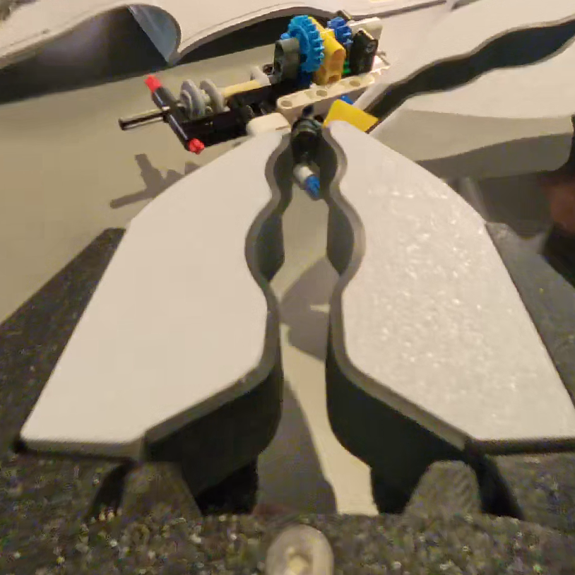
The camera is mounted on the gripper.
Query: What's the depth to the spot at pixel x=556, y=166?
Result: ~137 mm.
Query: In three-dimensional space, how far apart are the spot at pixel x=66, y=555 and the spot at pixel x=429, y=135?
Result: ~118 mm.
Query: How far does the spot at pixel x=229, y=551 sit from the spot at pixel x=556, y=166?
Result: ~122 mm.
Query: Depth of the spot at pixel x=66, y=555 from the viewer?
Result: ~57 mm.
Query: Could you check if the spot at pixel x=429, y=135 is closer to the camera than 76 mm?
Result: No.
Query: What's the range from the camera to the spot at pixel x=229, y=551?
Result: ~56 mm.
